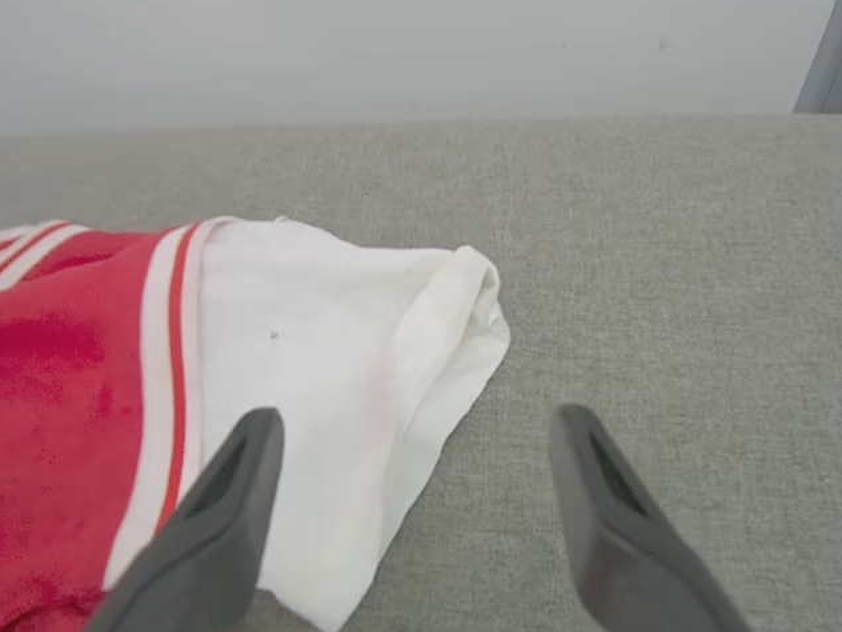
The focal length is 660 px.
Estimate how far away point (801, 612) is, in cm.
17.7
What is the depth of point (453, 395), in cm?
21.9
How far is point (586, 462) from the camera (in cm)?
9.9
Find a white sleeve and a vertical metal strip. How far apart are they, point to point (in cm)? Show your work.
White sleeve: at (353, 339), depth ≈ 21.0 cm
Vertical metal strip: at (821, 92), depth ≈ 47.4 cm
Gap in the image plane ≈ 36.4 cm
Depth gap = 47.4 - 21.0 = 26.4 cm
Total distance = √(gap in the image plane² + depth gap²) = √(36.4² + 26.4²) = 45.0 cm
